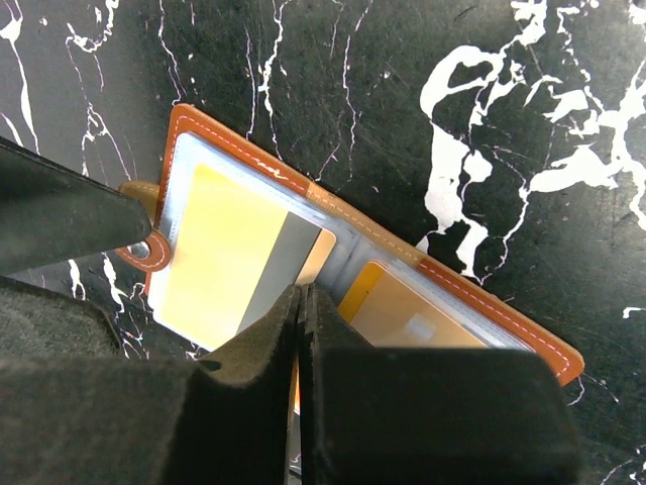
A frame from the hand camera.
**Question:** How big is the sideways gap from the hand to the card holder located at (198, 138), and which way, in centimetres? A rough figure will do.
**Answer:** left 4 cm

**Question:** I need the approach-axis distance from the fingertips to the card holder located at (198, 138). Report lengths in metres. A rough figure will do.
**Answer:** 0.04 m

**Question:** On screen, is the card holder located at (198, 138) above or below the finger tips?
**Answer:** above

